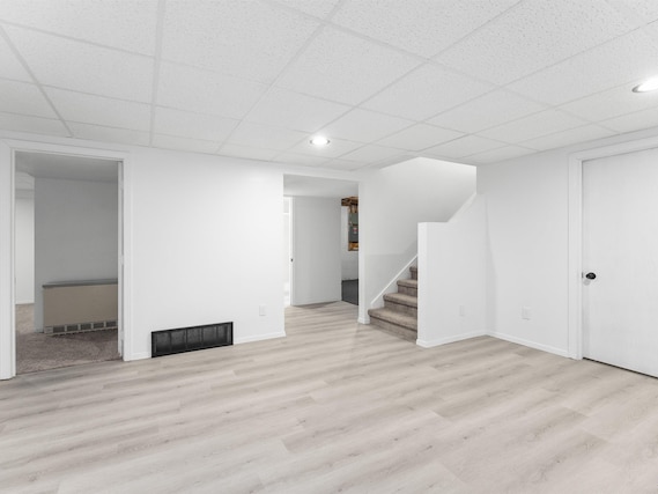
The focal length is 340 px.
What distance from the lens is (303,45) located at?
69.3 inches

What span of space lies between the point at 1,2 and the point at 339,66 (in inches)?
60.2

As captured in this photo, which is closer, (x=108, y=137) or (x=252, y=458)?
(x=252, y=458)

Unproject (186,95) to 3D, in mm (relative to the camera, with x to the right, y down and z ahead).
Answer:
(-978, -1040, 2341)

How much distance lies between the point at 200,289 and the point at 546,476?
137 inches

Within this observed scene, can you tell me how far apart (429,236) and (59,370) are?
13.7 feet

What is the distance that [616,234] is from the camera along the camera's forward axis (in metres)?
3.43

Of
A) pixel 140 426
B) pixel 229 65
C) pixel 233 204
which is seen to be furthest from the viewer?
pixel 233 204

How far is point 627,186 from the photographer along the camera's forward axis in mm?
3353

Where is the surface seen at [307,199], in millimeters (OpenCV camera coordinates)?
(-445, -949, 6869)

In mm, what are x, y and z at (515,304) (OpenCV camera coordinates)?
(2305, 717, 4287)

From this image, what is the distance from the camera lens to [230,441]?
7.10 feet

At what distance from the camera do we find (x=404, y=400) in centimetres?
271

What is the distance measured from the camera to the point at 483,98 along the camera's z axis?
96.2 inches

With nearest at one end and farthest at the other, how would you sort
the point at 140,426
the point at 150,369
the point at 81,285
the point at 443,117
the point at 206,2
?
the point at 206,2 → the point at 140,426 → the point at 443,117 → the point at 150,369 → the point at 81,285

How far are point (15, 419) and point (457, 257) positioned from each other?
14.8 ft

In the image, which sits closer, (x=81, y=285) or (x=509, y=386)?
(x=509, y=386)

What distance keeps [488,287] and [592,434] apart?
8.21ft

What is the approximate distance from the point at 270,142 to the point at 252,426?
257 centimetres

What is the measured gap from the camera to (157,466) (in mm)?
1919

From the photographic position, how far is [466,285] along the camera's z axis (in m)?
4.49

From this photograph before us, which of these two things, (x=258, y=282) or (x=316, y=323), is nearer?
(x=258, y=282)

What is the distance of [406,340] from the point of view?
434 cm
